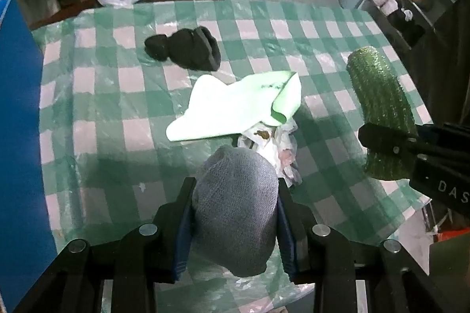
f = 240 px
Quick one: the grey soft cover or the green-checked cloth, which is farther out from the camera? the green-checked cloth
In this image, is the grey soft cover narrower than 0.7 inches? Return a boolean. false
